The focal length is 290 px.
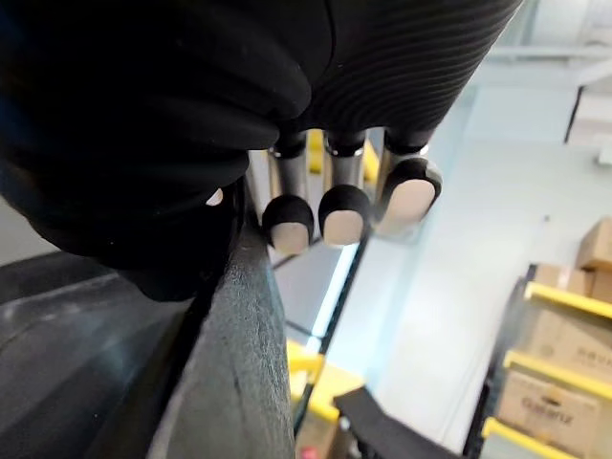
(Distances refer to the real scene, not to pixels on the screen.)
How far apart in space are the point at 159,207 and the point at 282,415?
0.065 meters

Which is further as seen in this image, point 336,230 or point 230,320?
point 336,230

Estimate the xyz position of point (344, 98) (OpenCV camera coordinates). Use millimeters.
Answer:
(13, -40, 80)

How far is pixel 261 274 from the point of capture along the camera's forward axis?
92 mm

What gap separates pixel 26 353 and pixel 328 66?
0.284 m

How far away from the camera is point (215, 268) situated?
0.067 meters

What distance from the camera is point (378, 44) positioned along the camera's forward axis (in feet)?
0.203

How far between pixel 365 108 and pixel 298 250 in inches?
2.51

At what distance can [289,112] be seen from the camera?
0.071 metres

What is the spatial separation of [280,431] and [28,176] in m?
0.081

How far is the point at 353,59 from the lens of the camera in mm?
66

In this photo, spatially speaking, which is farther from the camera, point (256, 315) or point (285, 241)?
point (285, 241)

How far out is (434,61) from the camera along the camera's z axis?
2.58 inches

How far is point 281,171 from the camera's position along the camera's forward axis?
117mm

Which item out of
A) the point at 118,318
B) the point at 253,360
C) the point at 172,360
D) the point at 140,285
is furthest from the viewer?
the point at 118,318

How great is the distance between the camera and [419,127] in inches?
3.58

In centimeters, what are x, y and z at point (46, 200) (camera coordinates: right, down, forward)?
(-5.3, -0.9, 6.0)

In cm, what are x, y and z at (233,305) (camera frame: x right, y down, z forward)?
(-1.5, 1.5, 6.6)

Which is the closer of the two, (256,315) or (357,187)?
(256,315)

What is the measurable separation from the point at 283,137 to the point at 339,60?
1.59 inches

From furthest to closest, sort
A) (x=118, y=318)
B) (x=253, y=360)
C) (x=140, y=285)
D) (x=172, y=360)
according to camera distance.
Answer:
(x=118, y=318) → (x=140, y=285) → (x=253, y=360) → (x=172, y=360)

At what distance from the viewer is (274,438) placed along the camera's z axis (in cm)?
7.1

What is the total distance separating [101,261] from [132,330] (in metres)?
0.088
